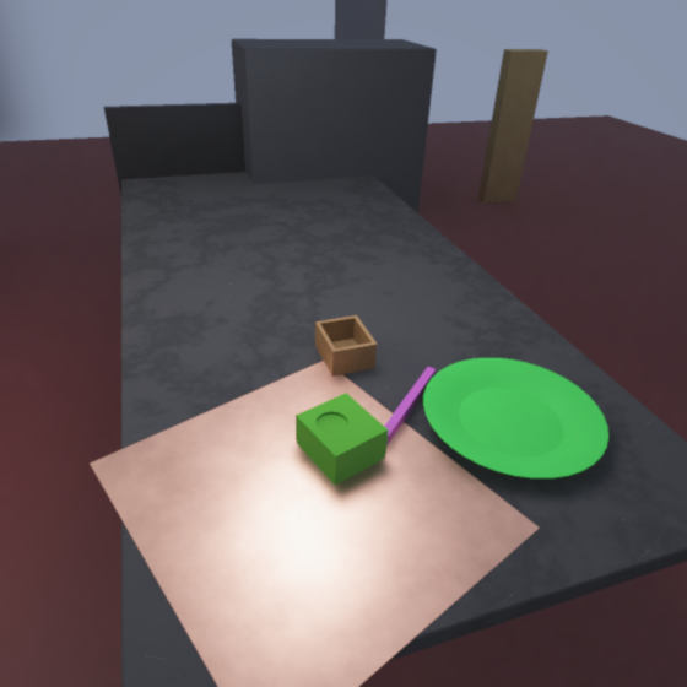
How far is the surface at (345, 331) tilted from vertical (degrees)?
0

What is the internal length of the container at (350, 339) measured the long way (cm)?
8

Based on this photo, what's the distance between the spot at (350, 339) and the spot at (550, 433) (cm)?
36

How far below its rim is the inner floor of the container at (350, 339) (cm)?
4

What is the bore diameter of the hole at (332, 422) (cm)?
4

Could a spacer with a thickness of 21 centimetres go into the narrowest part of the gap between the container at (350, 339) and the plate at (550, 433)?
nope

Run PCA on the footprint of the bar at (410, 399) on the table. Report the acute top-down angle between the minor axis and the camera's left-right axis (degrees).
28

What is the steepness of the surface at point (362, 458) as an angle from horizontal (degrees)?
90

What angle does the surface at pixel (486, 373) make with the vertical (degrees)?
69

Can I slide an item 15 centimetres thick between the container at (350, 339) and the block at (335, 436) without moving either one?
nope

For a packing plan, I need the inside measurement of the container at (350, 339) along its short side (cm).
6

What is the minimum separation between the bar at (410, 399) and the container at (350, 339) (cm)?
8

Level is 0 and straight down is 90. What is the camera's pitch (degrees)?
34

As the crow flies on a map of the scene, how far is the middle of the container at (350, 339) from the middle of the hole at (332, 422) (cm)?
22

